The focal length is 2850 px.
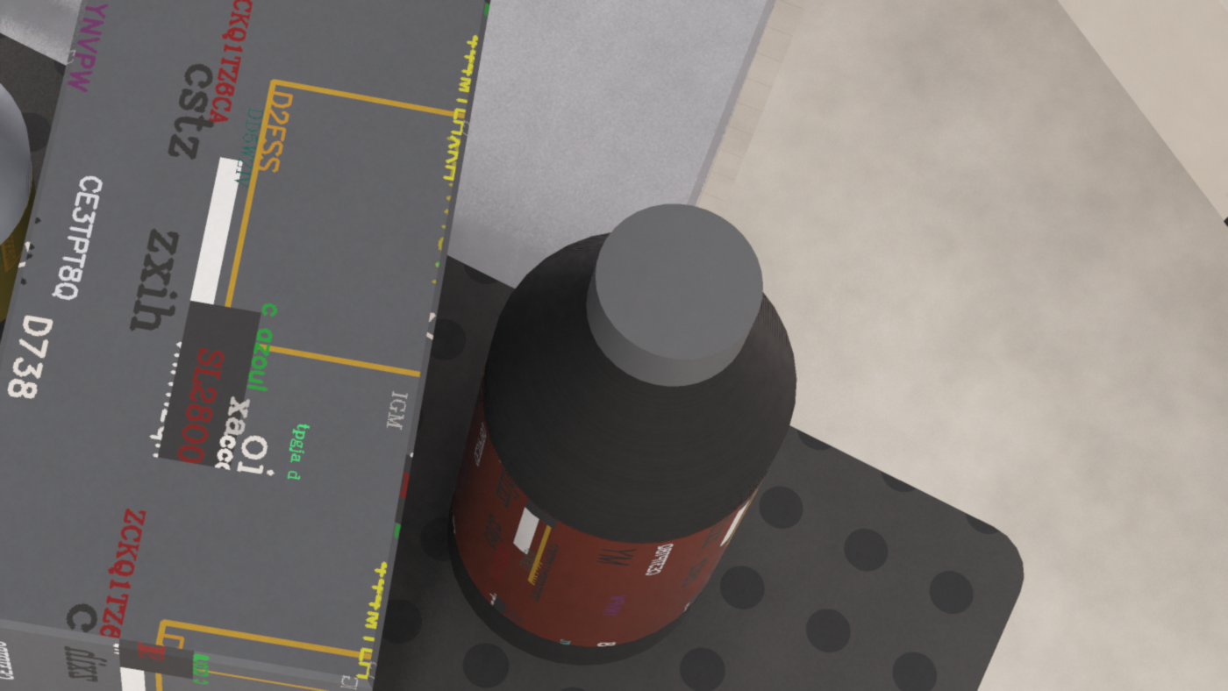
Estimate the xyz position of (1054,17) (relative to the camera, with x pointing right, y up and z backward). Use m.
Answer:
(0.261, 0.194, -1.684)

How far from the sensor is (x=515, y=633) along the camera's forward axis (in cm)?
61.5

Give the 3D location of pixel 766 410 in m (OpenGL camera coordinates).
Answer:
(0.029, -0.012, -0.533)

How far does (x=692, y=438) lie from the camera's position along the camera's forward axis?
52.2 cm

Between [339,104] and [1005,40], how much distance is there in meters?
1.349

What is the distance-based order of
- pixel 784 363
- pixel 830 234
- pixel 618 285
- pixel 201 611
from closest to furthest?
1. pixel 201 611
2. pixel 618 285
3. pixel 784 363
4. pixel 830 234

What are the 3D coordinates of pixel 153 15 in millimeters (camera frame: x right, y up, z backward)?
(-58, 42, -360)

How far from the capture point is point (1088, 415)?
1.589 meters

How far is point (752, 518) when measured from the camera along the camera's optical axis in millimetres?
642

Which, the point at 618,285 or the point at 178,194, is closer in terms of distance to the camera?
the point at 178,194

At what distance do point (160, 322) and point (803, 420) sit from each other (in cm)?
123.2

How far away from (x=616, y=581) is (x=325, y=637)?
0.238 meters

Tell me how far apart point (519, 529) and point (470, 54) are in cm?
21.1

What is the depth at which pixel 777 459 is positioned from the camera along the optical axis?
648mm

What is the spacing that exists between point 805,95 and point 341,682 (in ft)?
4.367

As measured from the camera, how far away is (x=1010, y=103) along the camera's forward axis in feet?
5.439

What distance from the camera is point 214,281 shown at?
1.139 ft

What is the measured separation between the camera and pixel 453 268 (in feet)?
2.150

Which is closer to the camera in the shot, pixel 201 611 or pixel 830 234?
pixel 201 611

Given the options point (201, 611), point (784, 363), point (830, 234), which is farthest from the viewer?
point (830, 234)

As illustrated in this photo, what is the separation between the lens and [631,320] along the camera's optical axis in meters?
0.498

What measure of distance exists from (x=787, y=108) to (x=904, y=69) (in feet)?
0.251
